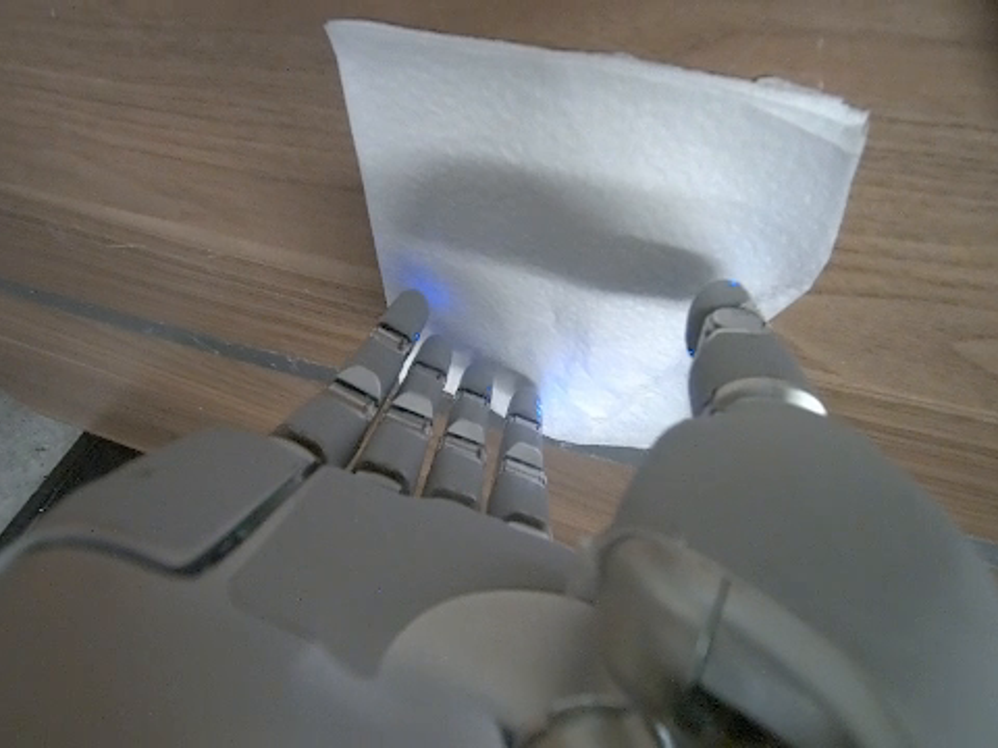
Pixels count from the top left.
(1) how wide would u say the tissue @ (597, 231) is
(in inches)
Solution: 5.8
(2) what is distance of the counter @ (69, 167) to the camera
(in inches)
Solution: 8.3
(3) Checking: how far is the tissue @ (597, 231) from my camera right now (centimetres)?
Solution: 14.7
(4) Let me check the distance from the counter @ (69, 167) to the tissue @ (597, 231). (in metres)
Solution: 0.241
